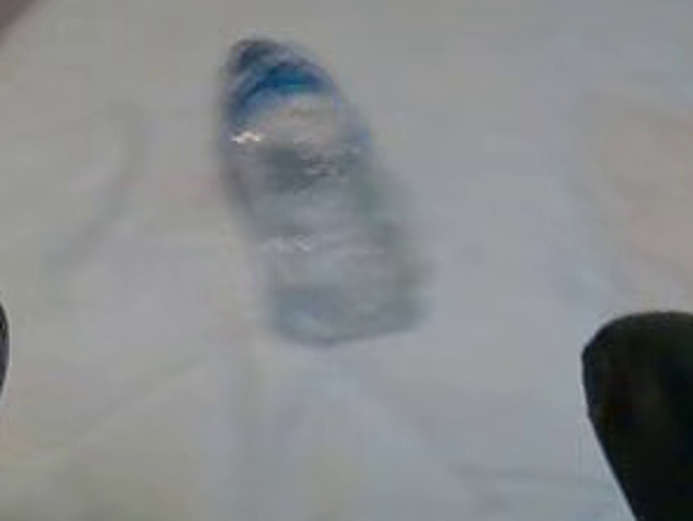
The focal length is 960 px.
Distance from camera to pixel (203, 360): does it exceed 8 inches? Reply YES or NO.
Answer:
YES.
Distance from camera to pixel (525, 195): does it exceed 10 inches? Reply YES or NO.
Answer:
YES.
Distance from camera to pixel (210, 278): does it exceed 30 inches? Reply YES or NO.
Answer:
NO.
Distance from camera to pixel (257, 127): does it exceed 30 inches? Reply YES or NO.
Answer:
NO.
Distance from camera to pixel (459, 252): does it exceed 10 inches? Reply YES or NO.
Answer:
YES.
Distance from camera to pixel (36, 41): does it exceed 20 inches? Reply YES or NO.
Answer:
YES.
